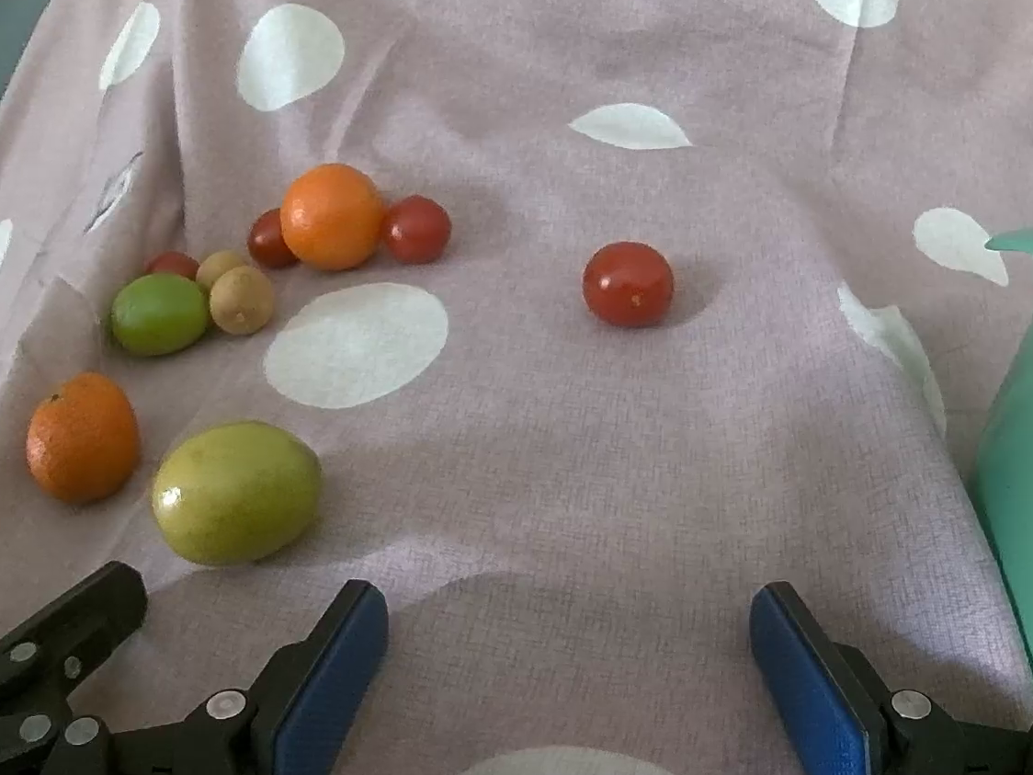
Is the width of the lone tomato at <628, 283> larger than 0.5 inches?
Yes
Is the lone tomato at <628, 283> closer to the camera than the yellow-green fruit at <237, 493>? Answer closer if so, farther if not.
farther
Consider the yellow-green fruit at <237, 493>. Is the lone tomato at <628, 283> to its right or its left in the image?
right
Which direction on screen, down or up, brings the lone tomato at <628, 283> to the yellow-green fruit at <237, 493>?
down
